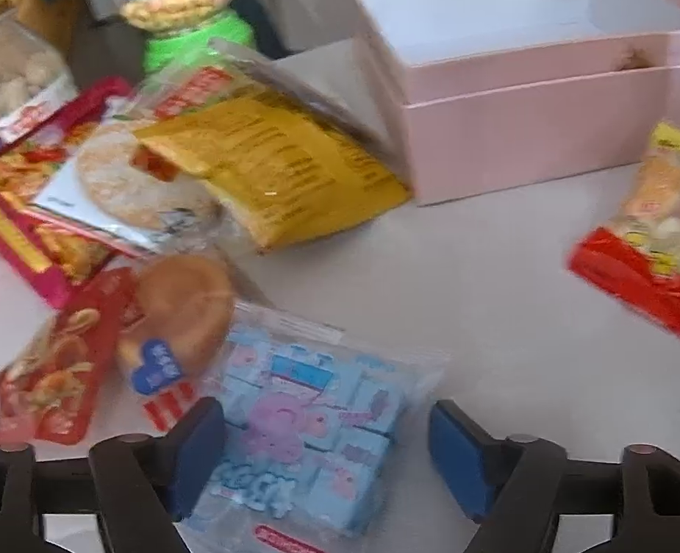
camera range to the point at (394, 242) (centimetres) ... 22.8
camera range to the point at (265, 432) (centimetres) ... 15.1
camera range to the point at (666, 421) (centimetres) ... 14.4
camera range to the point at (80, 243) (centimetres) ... 25.1
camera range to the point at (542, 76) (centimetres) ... 20.7
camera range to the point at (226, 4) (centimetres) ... 32.2
